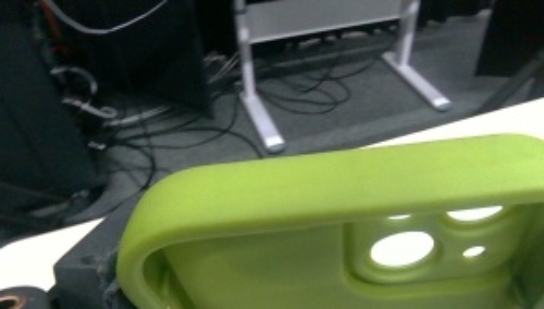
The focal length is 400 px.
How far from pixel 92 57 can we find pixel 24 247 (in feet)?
4.13

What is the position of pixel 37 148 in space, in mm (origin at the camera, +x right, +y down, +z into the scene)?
(-670, -16, 1209)

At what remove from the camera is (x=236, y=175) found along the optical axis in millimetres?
64

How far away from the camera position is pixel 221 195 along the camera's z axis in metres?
0.06

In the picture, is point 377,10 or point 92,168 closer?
point 92,168

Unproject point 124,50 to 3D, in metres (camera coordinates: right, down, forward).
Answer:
(-0.508, -0.357, 1.455)

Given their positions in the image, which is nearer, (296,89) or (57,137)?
(57,137)

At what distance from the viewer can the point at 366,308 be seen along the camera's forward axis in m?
0.08

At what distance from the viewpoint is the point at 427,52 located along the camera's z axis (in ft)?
6.61

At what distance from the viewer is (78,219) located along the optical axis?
51.71 inches

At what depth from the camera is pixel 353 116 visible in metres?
1.65

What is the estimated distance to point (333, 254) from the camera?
72 millimetres

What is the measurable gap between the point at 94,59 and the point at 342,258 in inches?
63.96

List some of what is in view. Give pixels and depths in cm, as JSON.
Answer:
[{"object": "lime-green phone case", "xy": [331, 282], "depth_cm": 7.6}]

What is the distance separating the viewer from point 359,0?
1.69 m

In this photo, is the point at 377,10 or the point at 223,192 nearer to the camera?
the point at 223,192

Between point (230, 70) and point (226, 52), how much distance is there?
0.11 m

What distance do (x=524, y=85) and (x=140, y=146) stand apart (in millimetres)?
1553
